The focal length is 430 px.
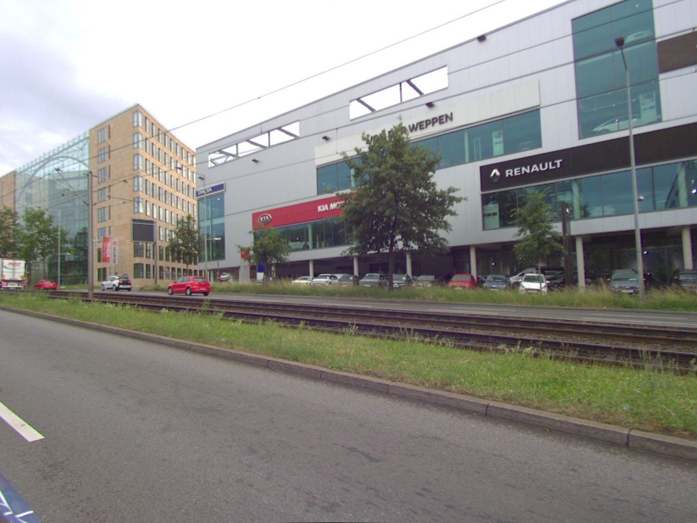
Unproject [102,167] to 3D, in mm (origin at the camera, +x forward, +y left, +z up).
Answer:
(75291, 43520, 16232)

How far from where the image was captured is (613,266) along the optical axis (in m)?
38.4

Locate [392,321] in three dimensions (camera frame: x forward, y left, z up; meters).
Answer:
(13.24, -1.34, -1.77)

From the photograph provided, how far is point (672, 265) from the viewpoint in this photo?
3568 cm

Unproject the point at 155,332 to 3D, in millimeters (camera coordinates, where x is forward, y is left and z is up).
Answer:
(9402, 4235, -1509)

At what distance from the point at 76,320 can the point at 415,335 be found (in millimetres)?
9499

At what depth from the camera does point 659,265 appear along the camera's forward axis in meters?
36.1

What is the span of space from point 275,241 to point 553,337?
3080cm

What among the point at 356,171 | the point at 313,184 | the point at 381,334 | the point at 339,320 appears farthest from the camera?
the point at 313,184

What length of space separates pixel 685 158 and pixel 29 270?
69.3 m

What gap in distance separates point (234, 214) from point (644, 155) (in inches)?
1675

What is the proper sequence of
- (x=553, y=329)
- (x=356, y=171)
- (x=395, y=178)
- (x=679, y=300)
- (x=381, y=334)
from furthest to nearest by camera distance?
(x=356, y=171)
(x=395, y=178)
(x=679, y=300)
(x=553, y=329)
(x=381, y=334)

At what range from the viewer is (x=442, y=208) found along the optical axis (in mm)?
26662

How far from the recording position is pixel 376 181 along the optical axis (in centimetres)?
2761

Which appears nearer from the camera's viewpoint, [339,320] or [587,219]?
[339,320]

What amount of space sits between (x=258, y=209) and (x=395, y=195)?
94.5 ft

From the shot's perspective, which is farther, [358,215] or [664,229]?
[664,229]

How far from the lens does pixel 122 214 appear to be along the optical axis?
232 ft

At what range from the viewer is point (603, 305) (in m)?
21.1

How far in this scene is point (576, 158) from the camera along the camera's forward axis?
103 feet

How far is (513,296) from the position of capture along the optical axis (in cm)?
2414

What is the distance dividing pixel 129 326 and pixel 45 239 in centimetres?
6808

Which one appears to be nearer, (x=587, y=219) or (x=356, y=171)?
(x=356, y=171)
